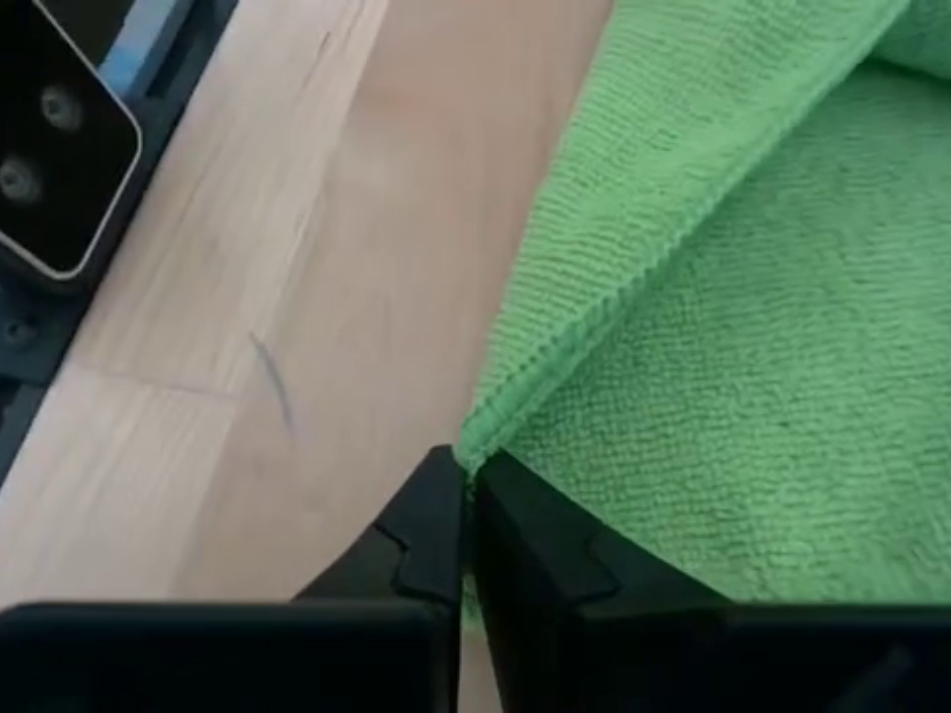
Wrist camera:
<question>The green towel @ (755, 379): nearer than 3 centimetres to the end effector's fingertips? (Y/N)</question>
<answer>N</answer>
